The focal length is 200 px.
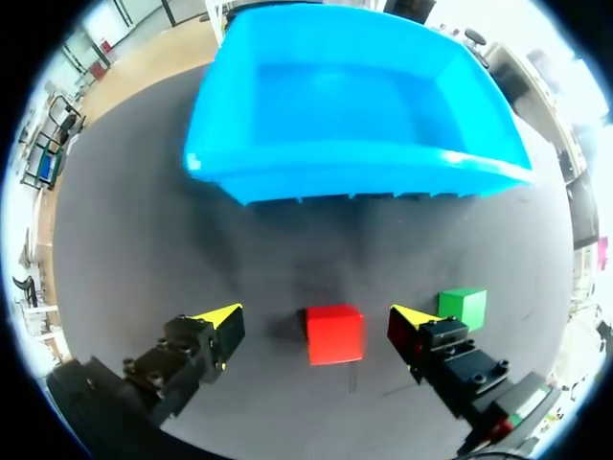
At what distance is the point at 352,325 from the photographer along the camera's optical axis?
0.329 ft

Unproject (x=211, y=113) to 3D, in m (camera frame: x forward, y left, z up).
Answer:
(0.065, 0.044, 0.051)

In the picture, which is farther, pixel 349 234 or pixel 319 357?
pixel 349 234

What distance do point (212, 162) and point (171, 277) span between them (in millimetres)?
109

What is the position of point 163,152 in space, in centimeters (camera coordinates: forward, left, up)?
(13.3, 13.8, 7.4)

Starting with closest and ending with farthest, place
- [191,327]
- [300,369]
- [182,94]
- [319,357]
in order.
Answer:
[191,327] < [319,357] < [300,369] < [182,94]

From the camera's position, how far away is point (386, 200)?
138 mm

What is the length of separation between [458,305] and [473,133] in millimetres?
162

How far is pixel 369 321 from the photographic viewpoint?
126mm

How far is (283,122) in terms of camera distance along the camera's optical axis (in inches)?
5.38

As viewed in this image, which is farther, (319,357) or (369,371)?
(369,371)

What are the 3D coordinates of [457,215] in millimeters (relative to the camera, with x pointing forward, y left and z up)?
(142, -122, 17)

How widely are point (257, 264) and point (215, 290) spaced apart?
0.036 m

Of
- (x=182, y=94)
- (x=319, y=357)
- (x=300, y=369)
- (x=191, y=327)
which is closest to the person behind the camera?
(x=191, y=327)

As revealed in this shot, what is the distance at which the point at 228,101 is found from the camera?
0.083 metres

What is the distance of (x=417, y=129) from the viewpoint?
0.477ft

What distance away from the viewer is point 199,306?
0.396ft

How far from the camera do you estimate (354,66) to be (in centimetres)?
14.8

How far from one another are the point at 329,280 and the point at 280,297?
34 mm

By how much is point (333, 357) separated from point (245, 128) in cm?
15.8

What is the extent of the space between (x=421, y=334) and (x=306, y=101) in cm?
17.4

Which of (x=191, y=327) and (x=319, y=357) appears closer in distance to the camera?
(x=191, y=327)

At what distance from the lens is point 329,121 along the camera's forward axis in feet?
0.457
